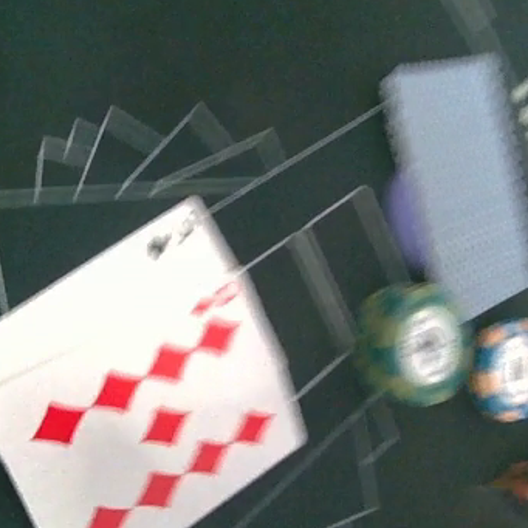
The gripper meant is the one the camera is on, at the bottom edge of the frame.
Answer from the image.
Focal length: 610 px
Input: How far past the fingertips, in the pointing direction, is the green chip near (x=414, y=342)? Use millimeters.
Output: Approx. 103 millimeters.
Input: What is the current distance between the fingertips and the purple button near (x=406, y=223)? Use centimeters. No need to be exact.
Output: Approx. 16 centimeters.
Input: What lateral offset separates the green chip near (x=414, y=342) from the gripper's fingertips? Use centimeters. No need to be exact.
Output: 7 centimeters to the right.
